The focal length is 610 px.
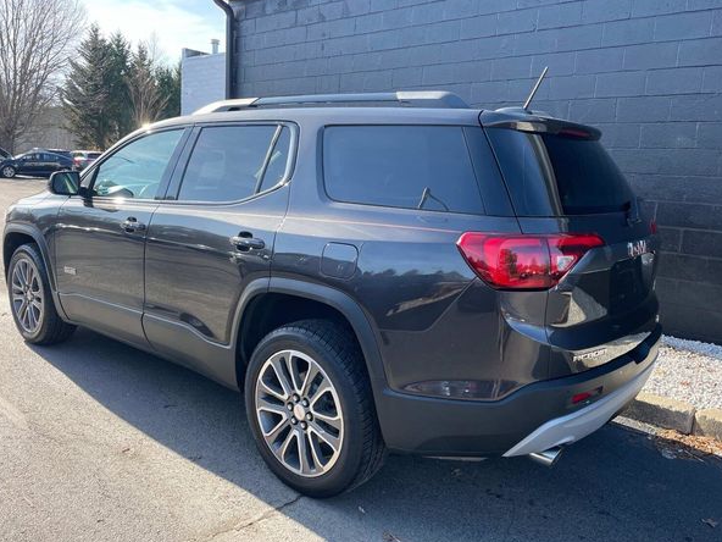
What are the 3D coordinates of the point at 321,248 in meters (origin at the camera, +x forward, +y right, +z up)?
(2.75, -0.18, 0.10)

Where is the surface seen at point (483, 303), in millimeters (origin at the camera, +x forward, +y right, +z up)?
(2345, 473, -125)

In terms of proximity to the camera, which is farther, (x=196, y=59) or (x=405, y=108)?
(x=196, y=59)

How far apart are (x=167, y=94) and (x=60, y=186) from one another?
123 feet

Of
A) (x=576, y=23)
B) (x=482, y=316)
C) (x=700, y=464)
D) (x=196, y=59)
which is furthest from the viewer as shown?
(x=196, y=59)

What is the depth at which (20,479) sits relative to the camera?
2961 millimetres

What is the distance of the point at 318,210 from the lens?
9.41 feet

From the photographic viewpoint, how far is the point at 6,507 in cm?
274

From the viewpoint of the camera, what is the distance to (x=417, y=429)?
255 centimetres

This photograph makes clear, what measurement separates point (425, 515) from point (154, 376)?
2.34 m

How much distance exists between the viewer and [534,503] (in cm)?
298

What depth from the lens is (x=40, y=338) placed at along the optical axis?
4.71 meters

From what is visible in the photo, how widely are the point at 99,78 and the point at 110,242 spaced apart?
41.7m

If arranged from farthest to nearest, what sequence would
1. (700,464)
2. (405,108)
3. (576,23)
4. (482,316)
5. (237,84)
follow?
1. (237,84)
2. (576,23)
3. (700,464)
4. (405,108)
5. (482,316)

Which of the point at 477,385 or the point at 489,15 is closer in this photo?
the point at 477,385

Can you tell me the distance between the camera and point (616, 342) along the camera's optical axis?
2646 mm

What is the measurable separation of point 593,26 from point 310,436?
15.5 ft

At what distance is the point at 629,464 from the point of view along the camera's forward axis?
3.41 meters

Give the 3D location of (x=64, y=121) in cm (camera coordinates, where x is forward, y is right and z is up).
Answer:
(4571, -2234, 1124)

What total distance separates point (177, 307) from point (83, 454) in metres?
0.90

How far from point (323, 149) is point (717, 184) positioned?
3.88 m

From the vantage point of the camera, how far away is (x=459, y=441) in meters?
2.50

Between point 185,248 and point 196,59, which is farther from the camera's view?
point 196,59
